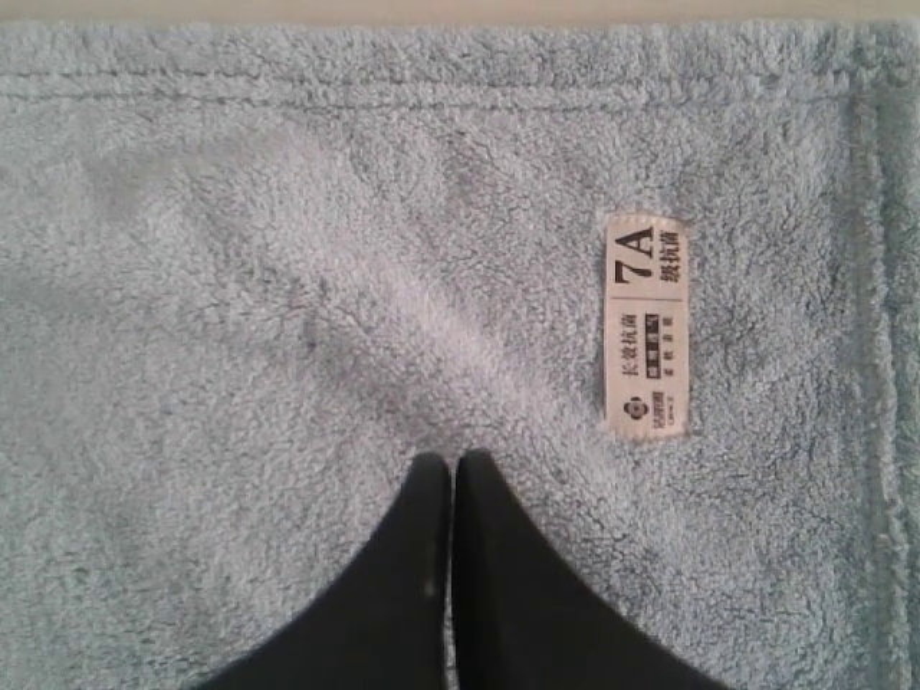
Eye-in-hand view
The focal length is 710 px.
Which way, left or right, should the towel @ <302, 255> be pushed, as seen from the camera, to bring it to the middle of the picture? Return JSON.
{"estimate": "right"}
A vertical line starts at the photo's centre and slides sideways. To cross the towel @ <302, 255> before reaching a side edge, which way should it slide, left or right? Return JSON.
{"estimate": "left"}
